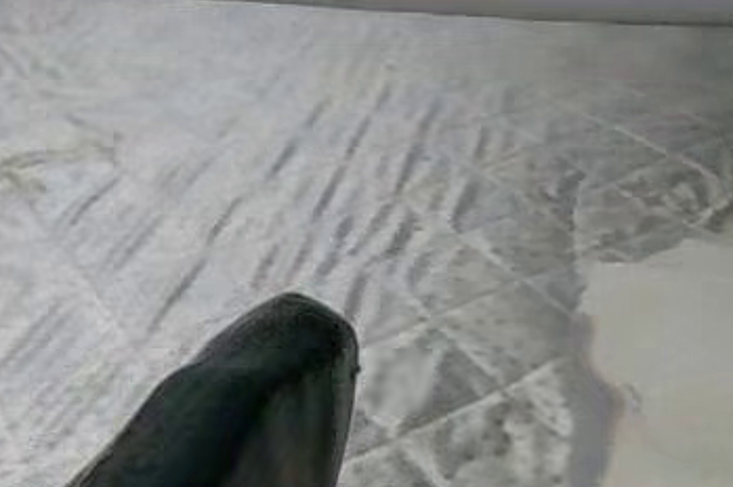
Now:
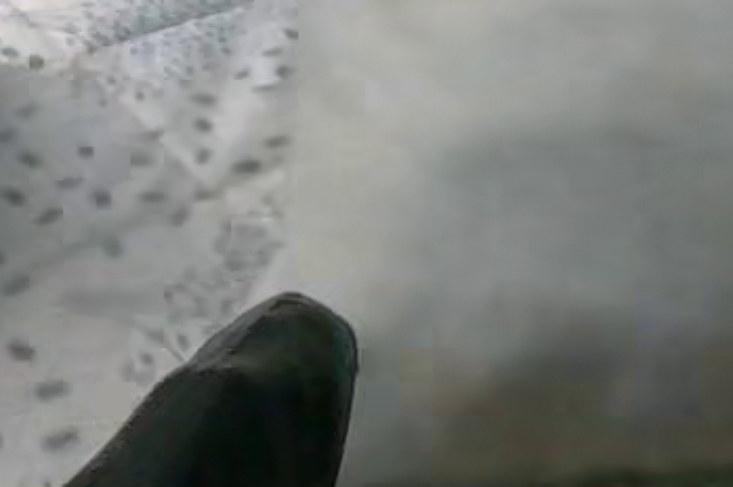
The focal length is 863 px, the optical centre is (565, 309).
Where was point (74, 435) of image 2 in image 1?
out of view
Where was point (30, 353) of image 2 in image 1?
out of view
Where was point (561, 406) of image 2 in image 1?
out of view
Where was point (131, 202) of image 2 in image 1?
out of view
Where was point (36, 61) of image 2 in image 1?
out of view
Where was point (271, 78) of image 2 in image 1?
out of view
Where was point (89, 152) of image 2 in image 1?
out of view
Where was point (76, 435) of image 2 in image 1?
out of view
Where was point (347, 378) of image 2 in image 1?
on the gripper
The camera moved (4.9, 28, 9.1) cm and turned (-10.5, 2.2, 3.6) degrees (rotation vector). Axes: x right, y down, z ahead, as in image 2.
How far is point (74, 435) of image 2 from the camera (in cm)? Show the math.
Match in image 1: out of view, so can't triangulate
Depth ~ 20.6 cm
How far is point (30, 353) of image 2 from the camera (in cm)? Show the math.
Match in image 1: out of view, so can't triangulate
Depth ~ 22.3 cm
